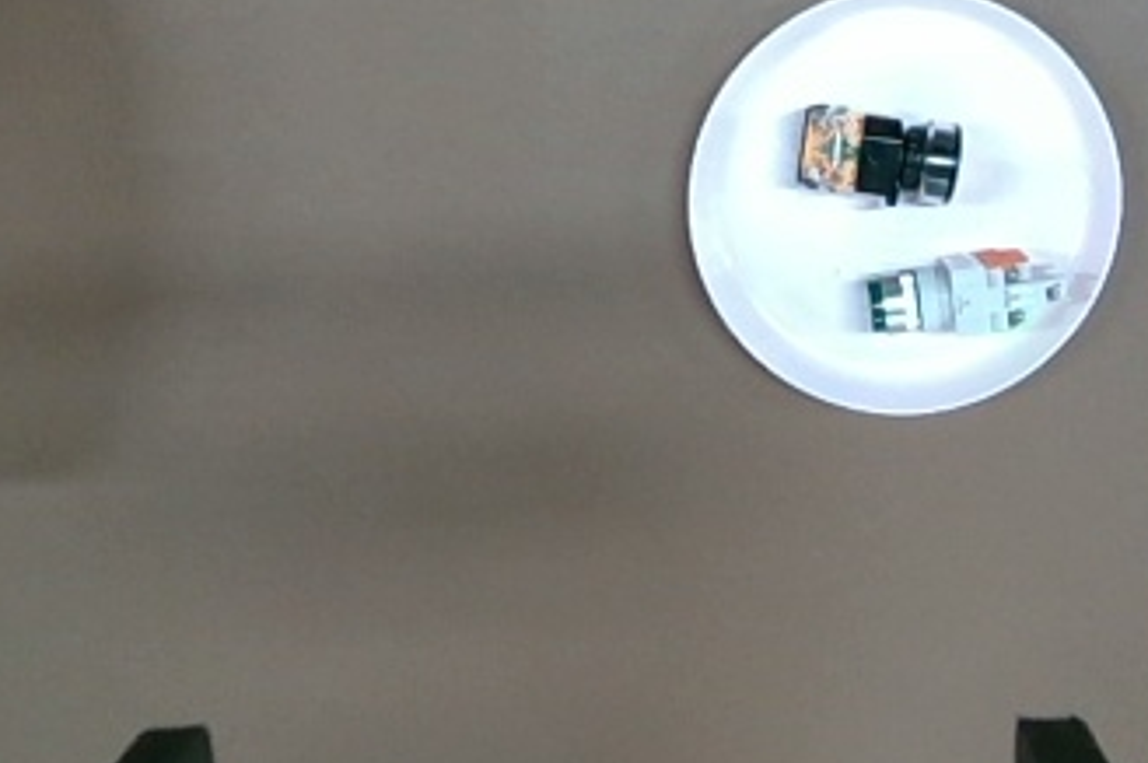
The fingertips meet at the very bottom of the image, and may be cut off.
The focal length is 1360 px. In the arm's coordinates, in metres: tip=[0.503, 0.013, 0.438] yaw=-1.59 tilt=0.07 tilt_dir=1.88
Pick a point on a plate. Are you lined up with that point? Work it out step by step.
Plate: at (785, 250)
Where the gripper would land: (734, 252)
Gap right in the picture ~ 0.023 m
Gap up in the picture ~ 0.000 m
Picture right, in the arm's axes = (cos(yaw), sin(yaw)) = (cos(-1.59), sin(-1.59)) = (-0.019, -1.000)
Picture up, in the arm's axes = (-sin(yaw), cos(yaw)) = (1.000, -0.019)
Move = gap right * picture right + gap up * picture up = 0.023 * (-0.019, -1.000) + 0.000 * (1.000, -0.019) = (0.000, -0.023) m
New position = tip + move = (0.503, 0.013) + (0.000, -0.023) = (0.503, -0.010) m
Length of the move = sqrt(0.000**2 + (-0.023)**2) = 0.023 m
Lined up (within 0.02 m)? 0.023 >= 0.02, so no
